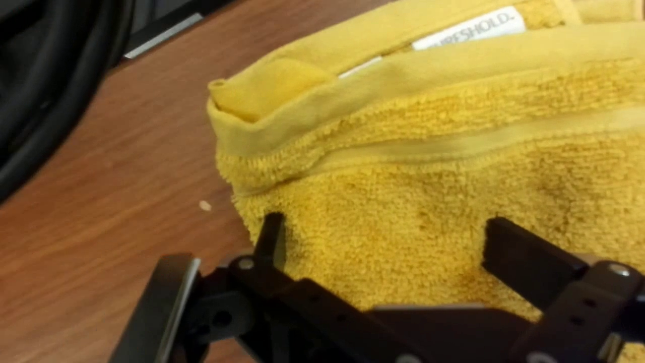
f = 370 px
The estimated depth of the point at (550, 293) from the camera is 9.2 cm.
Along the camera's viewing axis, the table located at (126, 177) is 17.6 cm out.
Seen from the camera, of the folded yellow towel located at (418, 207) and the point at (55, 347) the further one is the point at (55, 347).
